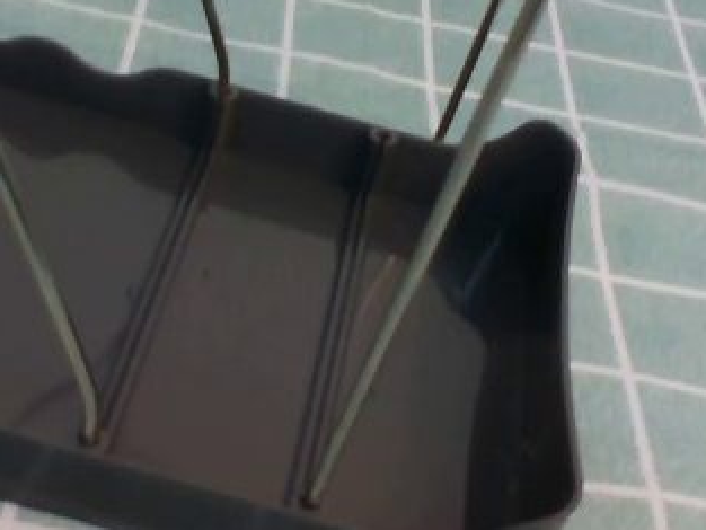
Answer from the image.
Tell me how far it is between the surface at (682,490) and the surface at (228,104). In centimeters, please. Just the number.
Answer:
17.0
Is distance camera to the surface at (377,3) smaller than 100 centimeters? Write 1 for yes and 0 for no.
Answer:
1
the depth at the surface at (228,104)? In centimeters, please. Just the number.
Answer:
41.2
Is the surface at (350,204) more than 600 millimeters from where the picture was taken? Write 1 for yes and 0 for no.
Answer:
0
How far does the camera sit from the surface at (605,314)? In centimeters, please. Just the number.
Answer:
42.0
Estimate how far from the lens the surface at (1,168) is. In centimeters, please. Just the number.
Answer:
24.8
